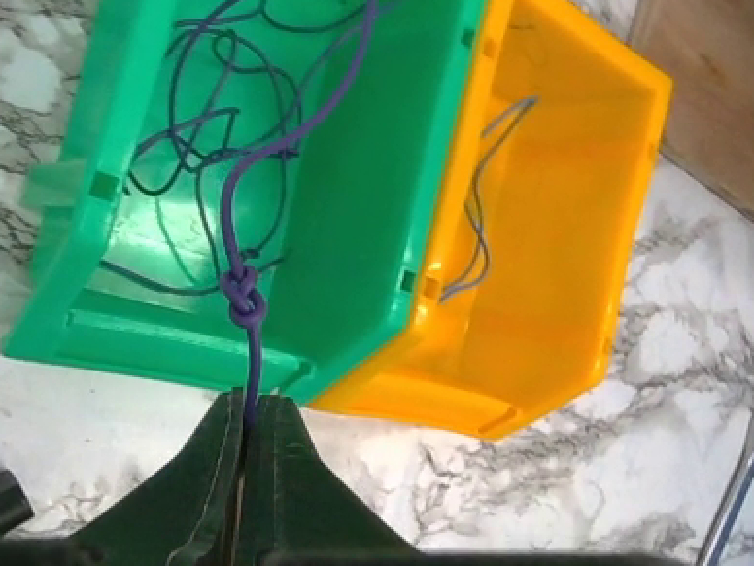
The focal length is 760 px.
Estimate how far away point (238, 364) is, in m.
0.275
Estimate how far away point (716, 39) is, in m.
0.464
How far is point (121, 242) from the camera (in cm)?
28.7
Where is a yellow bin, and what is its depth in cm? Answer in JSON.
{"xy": [486, 358], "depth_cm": 37.7}
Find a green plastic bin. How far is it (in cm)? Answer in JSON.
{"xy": [352, 284], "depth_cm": 28.0}
